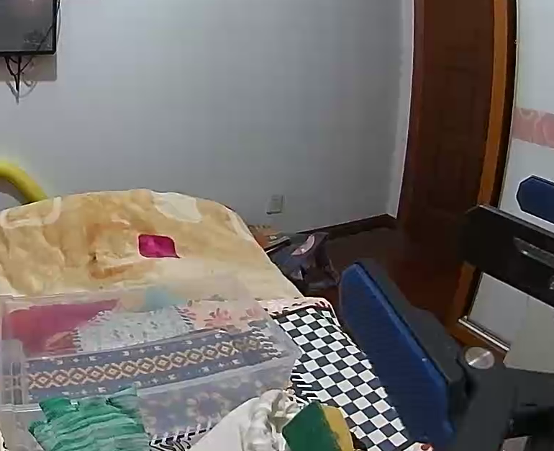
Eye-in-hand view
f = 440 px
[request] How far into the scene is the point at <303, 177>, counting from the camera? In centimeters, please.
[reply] 223.7
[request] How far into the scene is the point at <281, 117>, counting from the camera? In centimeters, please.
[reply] 203.7
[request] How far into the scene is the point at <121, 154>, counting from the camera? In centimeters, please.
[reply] 167.6
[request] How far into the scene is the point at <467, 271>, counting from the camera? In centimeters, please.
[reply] 152.1
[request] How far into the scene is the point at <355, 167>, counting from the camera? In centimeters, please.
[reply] 242.6
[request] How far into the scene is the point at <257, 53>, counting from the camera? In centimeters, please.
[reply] 185.6
